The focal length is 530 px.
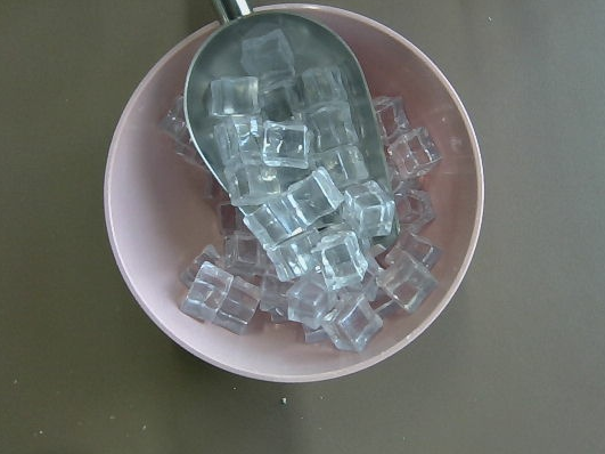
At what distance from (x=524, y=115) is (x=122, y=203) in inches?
10.69

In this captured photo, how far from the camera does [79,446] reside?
1.221ft

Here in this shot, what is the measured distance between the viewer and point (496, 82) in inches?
14.40

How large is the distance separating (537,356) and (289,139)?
0.22 meters

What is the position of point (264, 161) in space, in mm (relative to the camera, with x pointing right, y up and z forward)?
(-20, 36, 286)

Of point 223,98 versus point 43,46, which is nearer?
point 223,98

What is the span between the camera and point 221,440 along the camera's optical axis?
364 mm

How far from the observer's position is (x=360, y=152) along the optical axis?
0.925 feet

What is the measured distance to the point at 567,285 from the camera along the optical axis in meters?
0.35

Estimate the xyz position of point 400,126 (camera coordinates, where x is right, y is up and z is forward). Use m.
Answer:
(0.060, 0.062, 0.321)

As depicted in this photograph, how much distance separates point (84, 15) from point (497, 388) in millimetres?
397

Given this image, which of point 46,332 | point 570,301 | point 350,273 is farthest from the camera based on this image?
point 46,332

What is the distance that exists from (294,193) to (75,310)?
20.0 centimetres

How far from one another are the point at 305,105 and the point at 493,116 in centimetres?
15.4

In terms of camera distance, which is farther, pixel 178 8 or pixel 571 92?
pixel 178 8

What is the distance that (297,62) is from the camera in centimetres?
28.5

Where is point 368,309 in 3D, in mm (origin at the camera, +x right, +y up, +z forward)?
(36, -45, 289)

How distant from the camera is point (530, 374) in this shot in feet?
1.15

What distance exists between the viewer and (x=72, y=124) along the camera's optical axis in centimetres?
38.9

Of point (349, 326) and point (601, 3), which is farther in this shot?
point (601, 3)

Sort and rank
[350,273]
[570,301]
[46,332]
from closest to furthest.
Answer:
[350,273]
[570,301]
[46,332]

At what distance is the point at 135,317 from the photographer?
0.38 meters

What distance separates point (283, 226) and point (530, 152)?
19.3 cm
